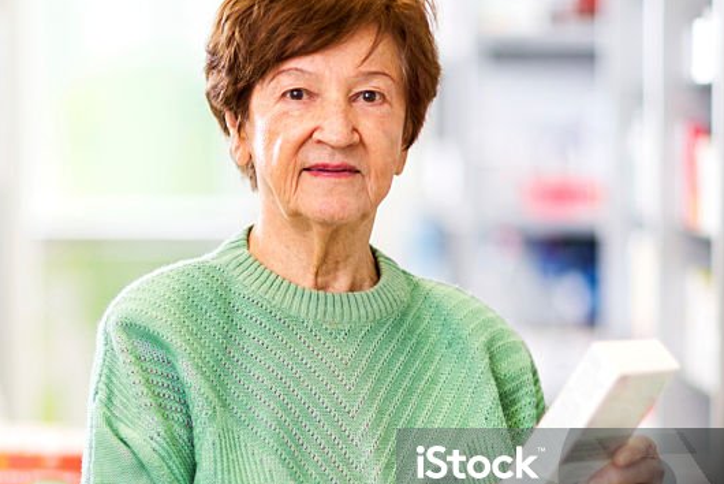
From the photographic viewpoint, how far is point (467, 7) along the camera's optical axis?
251 inches

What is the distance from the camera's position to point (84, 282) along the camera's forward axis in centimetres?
613

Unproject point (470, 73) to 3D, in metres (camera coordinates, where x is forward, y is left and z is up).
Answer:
(6.41, -0.42, 0.66)

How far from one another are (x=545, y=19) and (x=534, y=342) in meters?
1.26

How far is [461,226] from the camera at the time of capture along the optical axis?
6.47m

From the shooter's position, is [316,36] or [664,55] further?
[664,55]

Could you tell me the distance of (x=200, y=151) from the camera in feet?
24.1

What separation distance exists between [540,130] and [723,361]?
3.28 metres

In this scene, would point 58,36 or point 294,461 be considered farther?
point 58,36

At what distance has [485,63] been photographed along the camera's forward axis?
6666mm

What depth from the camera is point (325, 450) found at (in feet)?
5.89

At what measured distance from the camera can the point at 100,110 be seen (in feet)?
23.5

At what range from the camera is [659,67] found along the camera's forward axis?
4.36 meters

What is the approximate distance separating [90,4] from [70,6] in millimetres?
91

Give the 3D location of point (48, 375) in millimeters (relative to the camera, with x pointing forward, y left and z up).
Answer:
(6229, 1222, -518)

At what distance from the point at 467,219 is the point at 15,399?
1.91 meters

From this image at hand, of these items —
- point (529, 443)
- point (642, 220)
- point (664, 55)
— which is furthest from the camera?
point (642, 220)

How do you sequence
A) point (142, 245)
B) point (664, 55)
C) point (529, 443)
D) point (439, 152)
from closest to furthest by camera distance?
point (529, 443) → point (664, 55) → point (142, 245) → point (439, 152)

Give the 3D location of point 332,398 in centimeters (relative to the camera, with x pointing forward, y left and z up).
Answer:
(182, 3, -18)

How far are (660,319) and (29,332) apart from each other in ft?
8.38

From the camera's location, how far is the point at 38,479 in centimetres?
294

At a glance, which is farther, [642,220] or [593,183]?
[593,183]

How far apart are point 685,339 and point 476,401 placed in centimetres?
262
